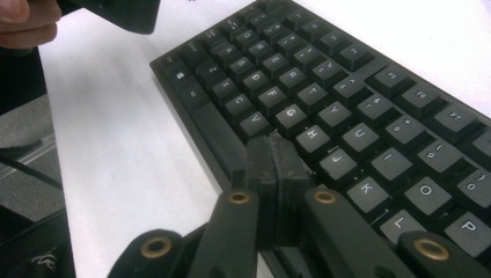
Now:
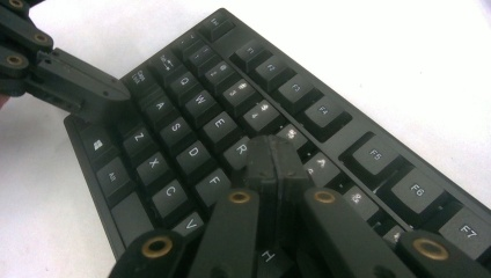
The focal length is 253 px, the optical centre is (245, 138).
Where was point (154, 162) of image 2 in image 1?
[225, 84]
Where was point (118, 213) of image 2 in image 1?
[199, 115]
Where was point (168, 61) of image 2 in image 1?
[233, 23]
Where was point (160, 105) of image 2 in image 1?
[228, 50]
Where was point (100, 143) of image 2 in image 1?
[182, 74]
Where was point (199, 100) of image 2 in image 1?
[259, 46]
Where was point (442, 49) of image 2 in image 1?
[448, 23]
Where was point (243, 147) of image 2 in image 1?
[293, 74]
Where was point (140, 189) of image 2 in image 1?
[214, 102]
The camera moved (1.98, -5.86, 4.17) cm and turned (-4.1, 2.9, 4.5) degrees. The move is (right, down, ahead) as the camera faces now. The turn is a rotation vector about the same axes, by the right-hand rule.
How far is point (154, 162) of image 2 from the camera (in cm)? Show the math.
In image 1: (225, 84)
Lens distortion: small
Without the rotation = (225, 84) rotated by (4.1, -2.9, -4.5) degrees = (207, 67)
Disparity in y = 67 - 162 = -95 px
Pixels from centre = 67 - 138 = -71 px
Depth = (focal length * move down - pixels from centre * move ahead) / disparity = (253 * (-5.86) - (-71) * 4.17) / (-95) = (-1482.58 - (-296.07)) / (-95) = -1186.51 / (-95) = 12.5 cm
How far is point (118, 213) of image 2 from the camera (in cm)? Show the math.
In image 1: (199, 115)
Lens distortion: small
Without the rotation = (199, 115) rotated by (4.1, -2.9, -4.5) degrees = (183, 101)
Disparity in y = 101 - 213 = -112 px
Pixels from centre = 101 - 138 = -37 px
Depth = (focal length * move down - pixels from centre * move ahead) / disparity = (253 * (-5.86) - (-37) * 4.17) / (-112) = (-1482.58 - (-154.29)) / (-112) = -1328.29 / (-112) = 11.9 cm
